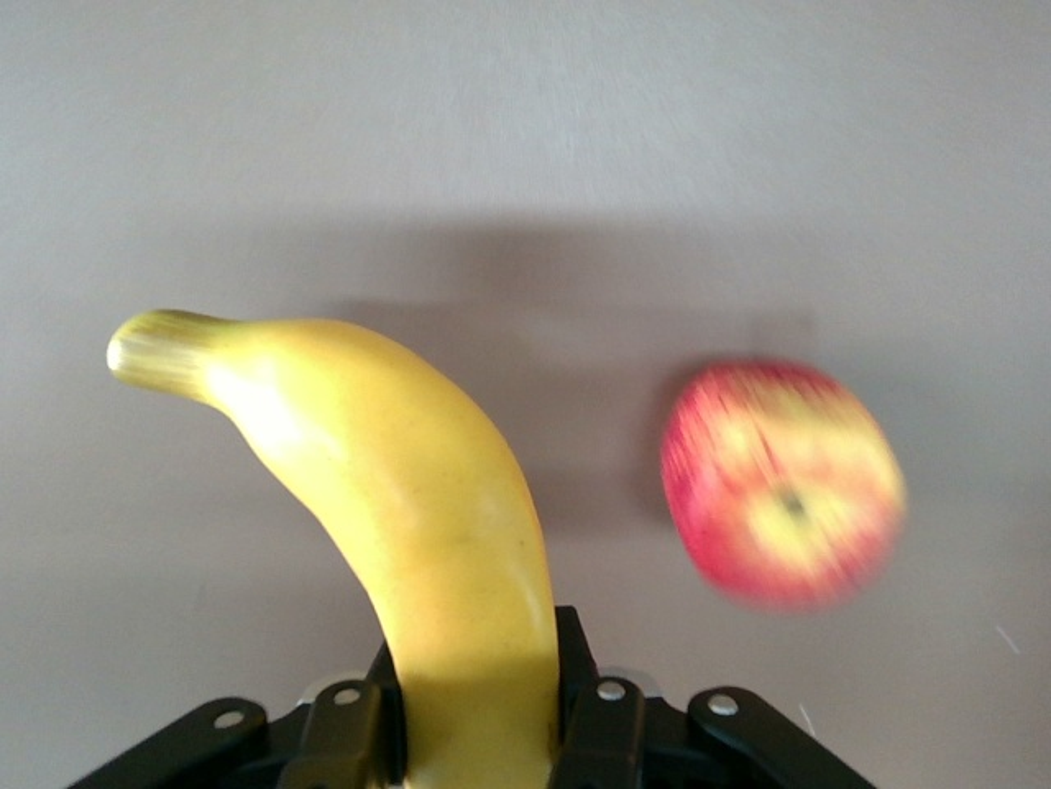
Question: Which side border of the image, left or right, has more space between it and the apple?
a) left
b) right
Answer: a

Question: To crop away whatever lies beyond the apple, on the side opposite the banana, which edge of the image would you trim, left or right?
a) right
b) left
Answer: a

Question: If the arm drove the camera straight at either of the banana or the apple at the same speed, which would leave less time to stop before impact?
a) the banana
b) the apple
Answer: a

